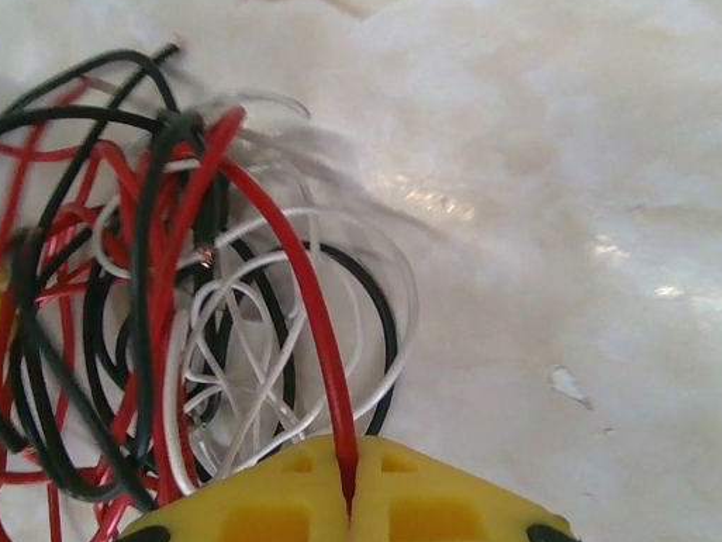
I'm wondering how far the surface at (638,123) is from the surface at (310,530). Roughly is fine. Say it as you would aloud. one hundred twelve millimetres
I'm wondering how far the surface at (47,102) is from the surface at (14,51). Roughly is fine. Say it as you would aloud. twenty-two millimetres
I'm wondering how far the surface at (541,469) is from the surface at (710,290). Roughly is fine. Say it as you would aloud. fifty-eight millimetres
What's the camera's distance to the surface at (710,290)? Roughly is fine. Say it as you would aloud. one hundred twenty-six millimetres
